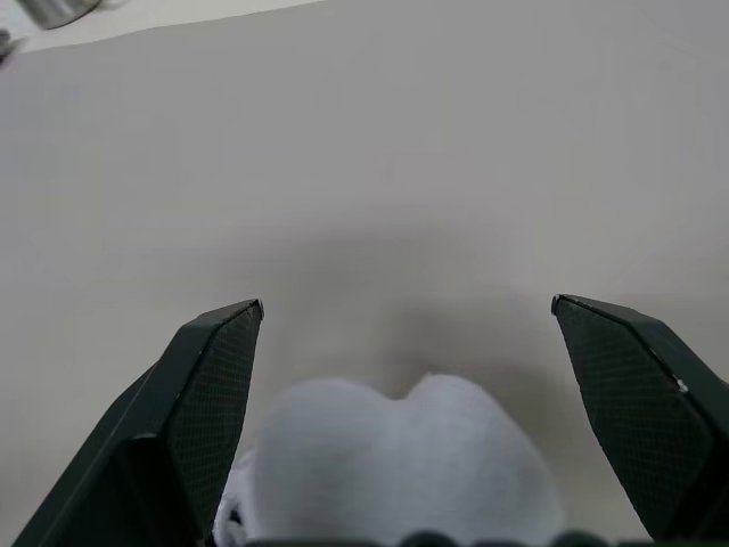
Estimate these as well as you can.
Q1. what depth is the white charm at (388, 456) at
Measure in mm. No need to be exact.
A1. 94 mm

Q2. what depth is point (373, 334) at
Measure in mm. No need to be exact.
A2. 138 mm

Q3. what depth is point (433, 443) at
Measure in mm. No need to be exact.
A3. 95 mm

Q4. what depth is point (463, 492) at
Measure in mm. No need to be exact.
A4. 87 mm

Q5. what depth is point (658, 470) at
Measure in mm. No need to be exact.
A5. 69 mm

